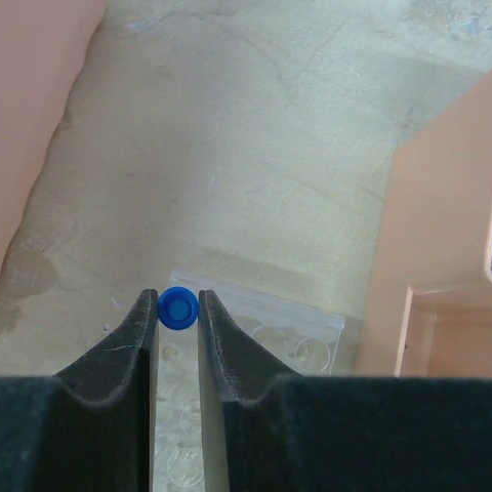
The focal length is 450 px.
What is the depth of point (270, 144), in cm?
23.4
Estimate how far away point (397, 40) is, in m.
0.245
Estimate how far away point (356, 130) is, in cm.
23.6
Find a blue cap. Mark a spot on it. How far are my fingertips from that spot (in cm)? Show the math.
Where the fingertips would meet: pixel (178, 298), depth ~ 15.0 cm
Blue cap: pixel (176, 304), depth ~ 13.1 cm
Ahead = object depth - fingertip depth = 13.1 - 15.0 = -1.9 cm
Right of the fingertips ~ 0.0 cm
Down from the fingertips ~ 0.0 cm
Straight-line distance = sqrt(ahead**2 + right**2 + down**2) = sqrt((-1.9)**2 + 0.0**2 + 0.0**2) = 1.9 cm
